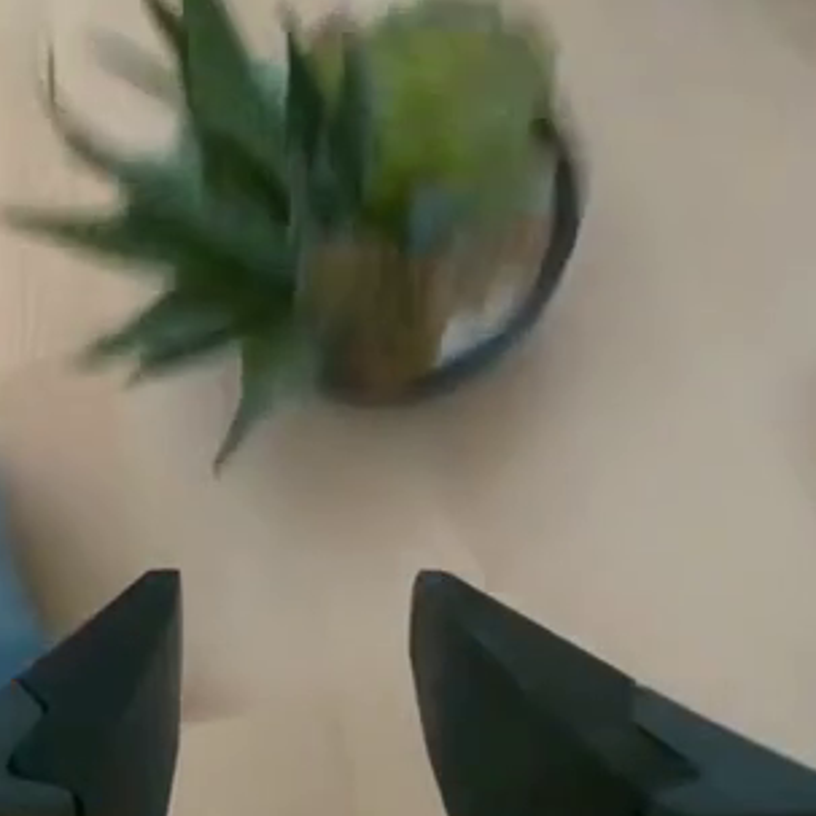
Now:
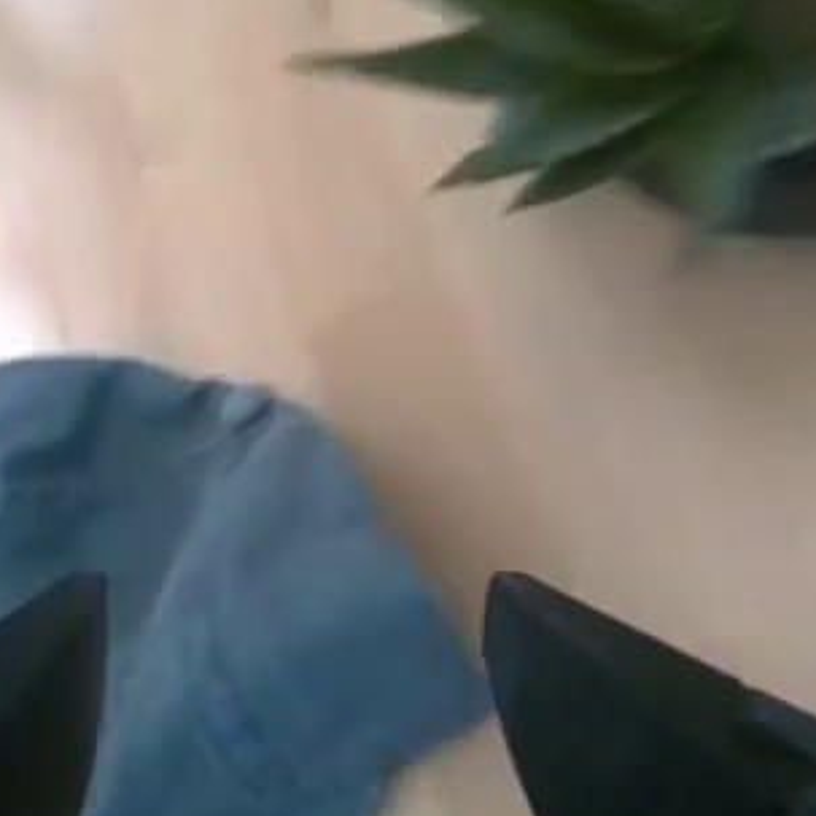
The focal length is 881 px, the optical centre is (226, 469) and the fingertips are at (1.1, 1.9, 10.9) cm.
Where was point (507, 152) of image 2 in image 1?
[134, 329]
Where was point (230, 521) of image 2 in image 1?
out of view
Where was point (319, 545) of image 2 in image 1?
out of view
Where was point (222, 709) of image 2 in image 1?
out of view
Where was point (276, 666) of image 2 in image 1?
out of view
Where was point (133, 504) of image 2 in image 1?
out of view
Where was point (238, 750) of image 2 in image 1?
out of view
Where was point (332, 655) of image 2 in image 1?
out of view
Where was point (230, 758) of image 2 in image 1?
out of view
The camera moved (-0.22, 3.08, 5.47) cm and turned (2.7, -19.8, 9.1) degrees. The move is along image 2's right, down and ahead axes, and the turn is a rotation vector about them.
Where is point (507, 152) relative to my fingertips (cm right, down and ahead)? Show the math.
In image 1: (134, 329)
Lens distortion: small
With the camera's turn undone = (134, 329) rotated by (-2.7, 19.8, -9.1) degrees = (423, 361)
Parallax in y = 361 - 152 = 209 px
Pixels from centre = 361 - 469 = -108 px
Depth = (focal length * move down - pixels from centre * move ahead) / parallax = (881 * 3.08 - (-108) * 5.47) / 209 = (2713.48 - (-590.76)) / 209 = 3304.24 / 209 = 15.8 cm
Right of the camera = (x - centre x) * depth / focal length = (507 - 226) * 15.8 / 881 = 5.0 cm
Down from the camera = (y - centre y) * depth / focal length = (152 - 469) * 15.8 / 881 = -5.7 cm
Offset = (right, down, depth) - fingertips = (5.0, -5.7, 15.8) - (1.1, 1.9, 10.9) = (3.9, -7.6, 4.9) cm
Between the fingers? no
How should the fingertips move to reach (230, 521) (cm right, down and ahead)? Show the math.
In image 1: out of view, so can't triangulate
Depth by eye ≈ 20.1 cm
Right of the camera = (x - centre x) * depth / focal length = (230 - 226) * 20.1 / 881 = 0.1 cm
Down from the camera = (y - centre y) * depth / focal length = (521 - 469) * 20.1 / 881 = 1.2 cm
Offset = (right, down, depth) - fingertips = (0.1, 1.2, 20.1) - (1.1, 1.9, 10.9) = (-1.0, -0.7, 9.2) cm
Between the fingers? no
